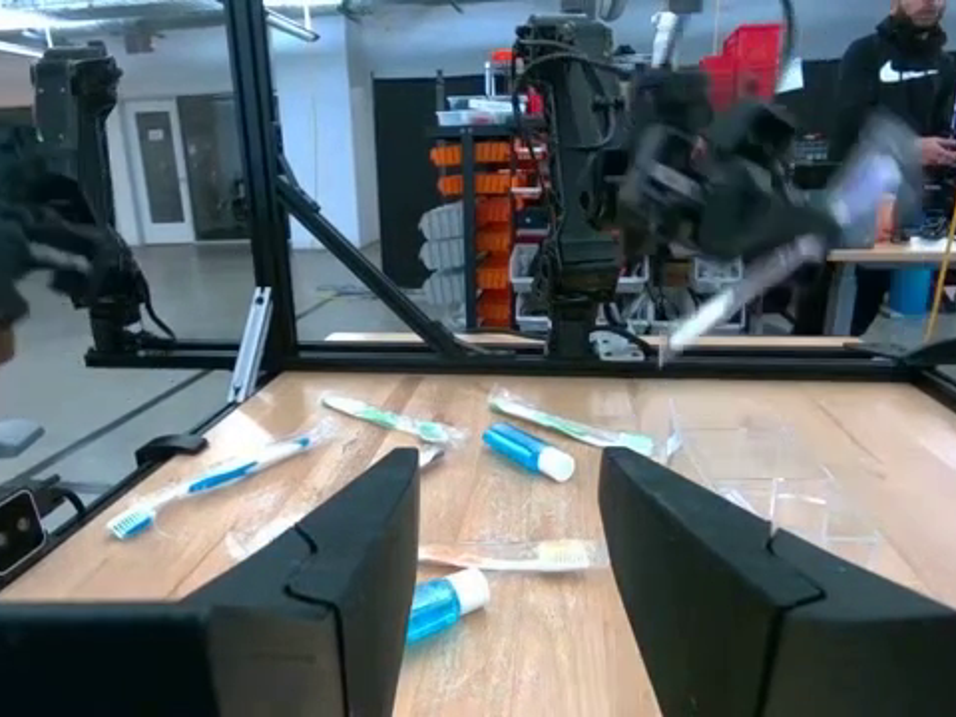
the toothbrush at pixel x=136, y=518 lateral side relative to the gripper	left
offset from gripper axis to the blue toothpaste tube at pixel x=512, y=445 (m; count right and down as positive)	(0.04, 0.20)
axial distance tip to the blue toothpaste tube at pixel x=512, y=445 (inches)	15
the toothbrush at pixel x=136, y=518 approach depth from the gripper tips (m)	0.30
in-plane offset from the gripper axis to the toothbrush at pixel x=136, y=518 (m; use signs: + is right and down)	(-0.24, 0.21)
